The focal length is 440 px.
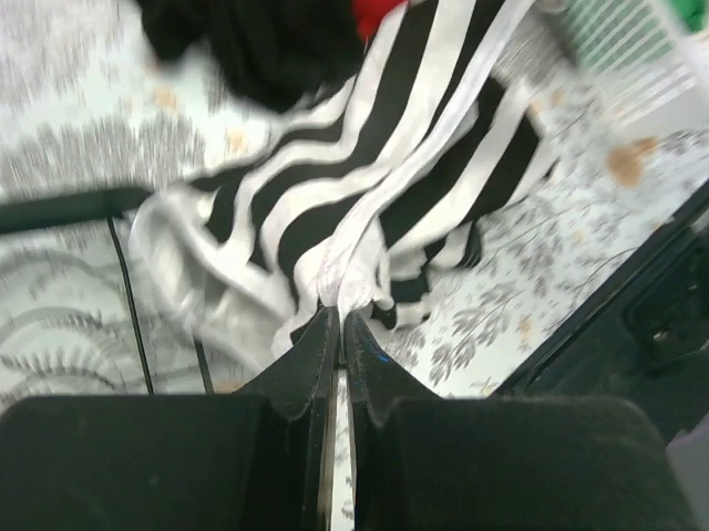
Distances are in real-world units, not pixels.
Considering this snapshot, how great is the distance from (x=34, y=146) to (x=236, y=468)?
0.333 m

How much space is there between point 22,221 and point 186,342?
0.377 ft

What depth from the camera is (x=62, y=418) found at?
32mm

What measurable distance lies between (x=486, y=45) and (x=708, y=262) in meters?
0.318

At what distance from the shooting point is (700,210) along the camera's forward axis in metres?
0.417

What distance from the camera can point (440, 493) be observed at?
32mm

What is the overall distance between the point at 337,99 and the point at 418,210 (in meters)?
0.092

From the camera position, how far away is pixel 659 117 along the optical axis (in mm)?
356

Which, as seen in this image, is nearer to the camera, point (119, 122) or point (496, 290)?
point (119, 122)

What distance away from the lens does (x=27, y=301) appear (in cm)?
26.7

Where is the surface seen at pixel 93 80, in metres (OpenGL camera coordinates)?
(-0.178, 0.133, -0.302)

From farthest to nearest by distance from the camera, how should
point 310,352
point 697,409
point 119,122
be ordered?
point 697,409, point 119,122, point 310,352

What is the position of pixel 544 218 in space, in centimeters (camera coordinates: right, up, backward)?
(17.1, 4.4, -37.2)

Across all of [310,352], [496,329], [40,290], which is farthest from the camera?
[496,329]

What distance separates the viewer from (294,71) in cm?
30.2

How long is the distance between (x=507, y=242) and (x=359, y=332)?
0.911 ft

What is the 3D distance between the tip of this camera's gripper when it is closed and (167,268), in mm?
118

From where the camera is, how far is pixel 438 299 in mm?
334

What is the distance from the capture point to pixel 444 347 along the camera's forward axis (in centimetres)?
32.9

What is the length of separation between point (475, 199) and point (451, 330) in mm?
109

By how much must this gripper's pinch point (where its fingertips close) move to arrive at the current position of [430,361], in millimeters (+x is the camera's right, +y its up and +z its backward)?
(64, -50, -175)

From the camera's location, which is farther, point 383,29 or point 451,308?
point 451,308

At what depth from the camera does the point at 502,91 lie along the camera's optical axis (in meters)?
0.317

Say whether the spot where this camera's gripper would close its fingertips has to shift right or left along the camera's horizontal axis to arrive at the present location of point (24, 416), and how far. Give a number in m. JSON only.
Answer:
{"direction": "left", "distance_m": 0.023}

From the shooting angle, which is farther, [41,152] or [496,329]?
[496,329]

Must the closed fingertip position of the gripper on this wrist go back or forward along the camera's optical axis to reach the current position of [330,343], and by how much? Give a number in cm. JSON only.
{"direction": "back", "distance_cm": 3.7}

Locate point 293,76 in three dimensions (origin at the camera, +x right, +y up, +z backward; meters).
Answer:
(-0.037, 0.135, -0.303)
